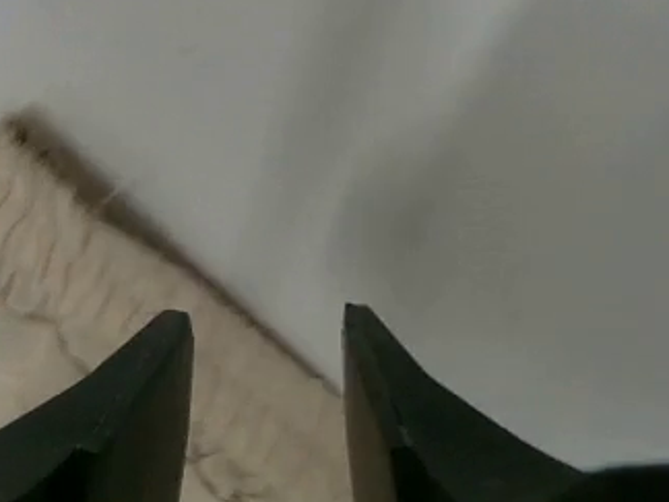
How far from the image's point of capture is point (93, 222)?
0.763 ft

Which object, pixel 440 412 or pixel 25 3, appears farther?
pixel 25 3

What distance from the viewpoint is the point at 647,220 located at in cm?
16.5

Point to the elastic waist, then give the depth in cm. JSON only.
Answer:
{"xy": [232, 441], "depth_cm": 25.7}

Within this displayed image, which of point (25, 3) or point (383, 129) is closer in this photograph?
point (383, 129)

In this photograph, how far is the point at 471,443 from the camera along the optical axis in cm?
8.6

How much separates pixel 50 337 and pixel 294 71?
0.144m

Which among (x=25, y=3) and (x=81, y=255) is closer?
(x=25, y=3)

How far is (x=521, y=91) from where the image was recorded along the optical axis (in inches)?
6.38

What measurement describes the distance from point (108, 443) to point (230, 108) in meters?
0.119

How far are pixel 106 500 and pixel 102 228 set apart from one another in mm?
155

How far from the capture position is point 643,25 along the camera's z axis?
0.481 feet

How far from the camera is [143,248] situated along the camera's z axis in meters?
0.230

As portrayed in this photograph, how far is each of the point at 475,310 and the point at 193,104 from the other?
84 millimetres

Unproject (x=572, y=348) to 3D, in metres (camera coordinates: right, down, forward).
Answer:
(0.053, 0.022, 0.187)

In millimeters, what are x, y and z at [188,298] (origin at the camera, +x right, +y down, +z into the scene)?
(-41, 13, 231)

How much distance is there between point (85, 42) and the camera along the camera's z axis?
0.662 ft

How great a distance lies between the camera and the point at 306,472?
0.821 feet
